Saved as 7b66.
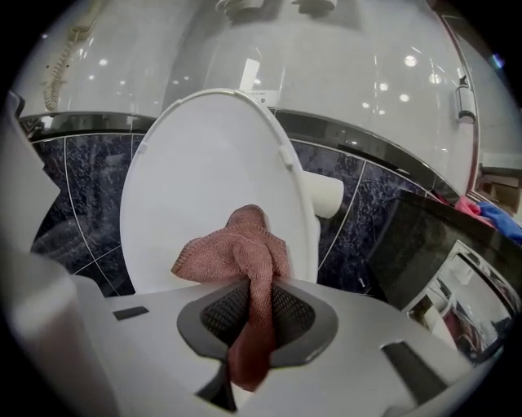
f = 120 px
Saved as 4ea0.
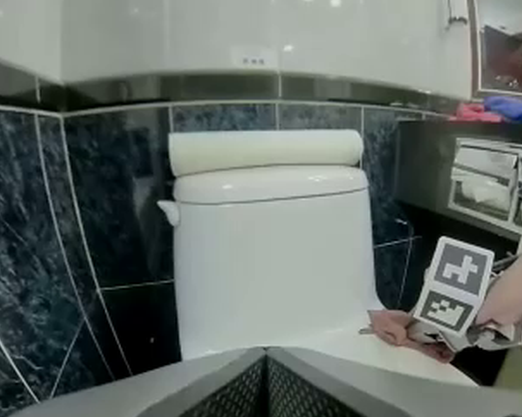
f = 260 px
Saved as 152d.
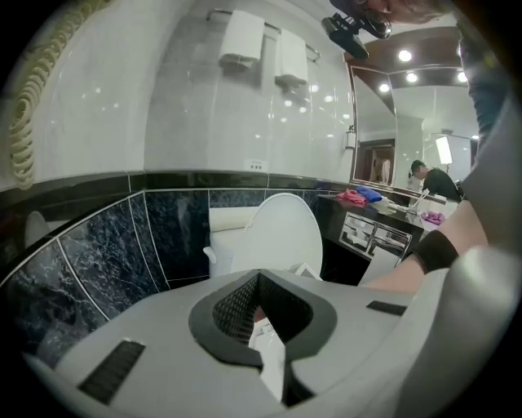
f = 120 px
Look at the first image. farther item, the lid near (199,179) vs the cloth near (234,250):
The lid.
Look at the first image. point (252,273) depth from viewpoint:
95 millimetres.
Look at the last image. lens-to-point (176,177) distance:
361 millimetres.
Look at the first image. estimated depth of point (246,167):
102 millimetres.
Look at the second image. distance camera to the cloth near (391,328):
386 millimetres.
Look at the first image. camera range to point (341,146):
224 millimetres.
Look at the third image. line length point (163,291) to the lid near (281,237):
513 millimetres.
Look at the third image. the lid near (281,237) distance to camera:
356 millimetres.
